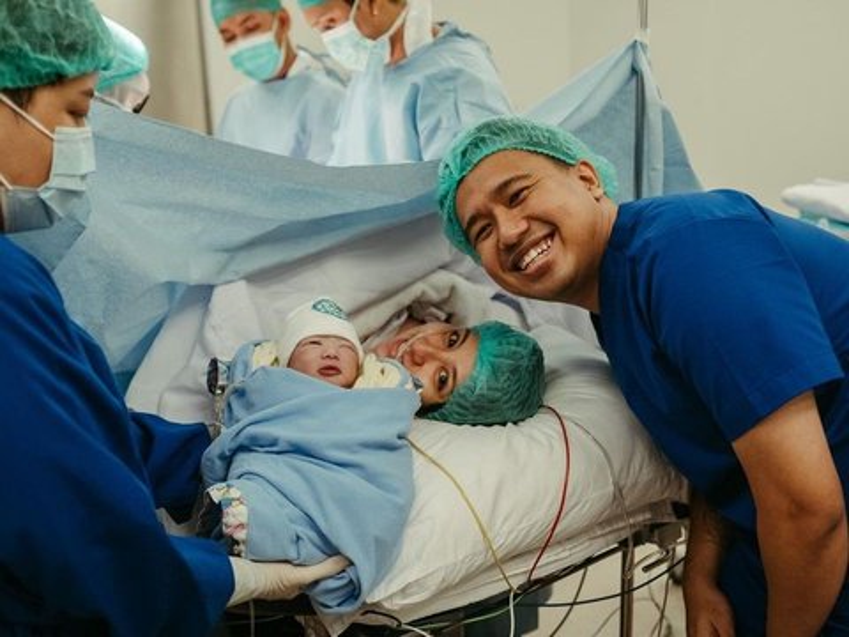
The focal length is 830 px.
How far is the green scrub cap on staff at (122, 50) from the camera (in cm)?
221.3
